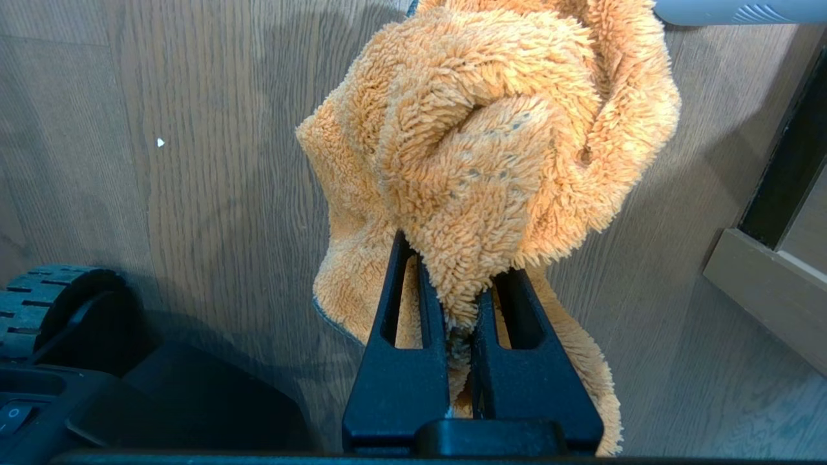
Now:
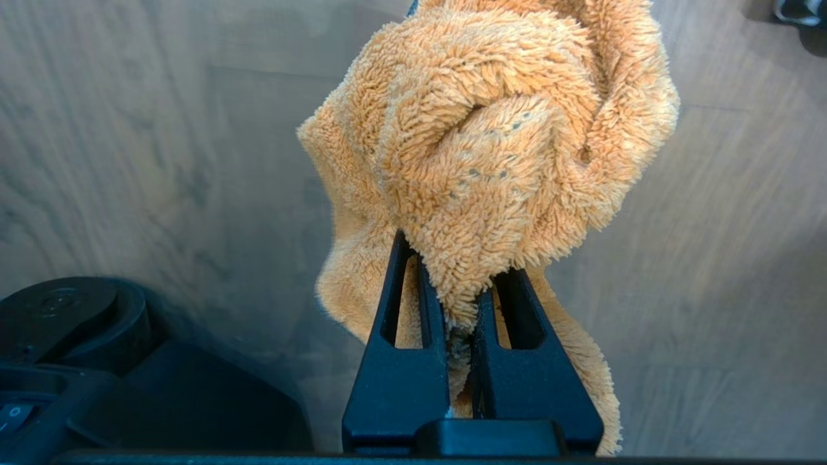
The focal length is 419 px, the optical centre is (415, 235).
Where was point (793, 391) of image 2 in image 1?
[622, 380]
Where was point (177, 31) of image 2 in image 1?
out of view
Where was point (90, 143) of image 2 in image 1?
out of view
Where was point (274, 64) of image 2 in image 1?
[23, 26]
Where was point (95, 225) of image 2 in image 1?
out of view
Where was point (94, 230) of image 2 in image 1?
out of view
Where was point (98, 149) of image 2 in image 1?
out of view
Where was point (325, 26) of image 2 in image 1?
out of view
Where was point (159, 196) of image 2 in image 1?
out of view
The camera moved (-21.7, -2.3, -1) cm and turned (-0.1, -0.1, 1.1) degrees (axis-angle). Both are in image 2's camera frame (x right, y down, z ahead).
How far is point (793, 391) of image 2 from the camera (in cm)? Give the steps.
In image 1: (622, 380)
Lens distortion: small
With the camera's turn undone = (622, 380) rotated by (0.1, 0.1, -1.1) degrees = (626, 375)
Disparity in x = 626 - 793 = -167 px
Pixels from centre = 626 - 415 = 211 px
Depth = (focal length * move right - pixels from centre * move ahead) / disparity = (419 * (-21.7) - 211 * (-1)) / (-167) = (-9092.3 - (-211)) / (-167) = -8881.3 / (-167) = 53.2 cm
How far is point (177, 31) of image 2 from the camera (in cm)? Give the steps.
In image 1: out of view, so can't triangulate
Depth: about 36.2 cm
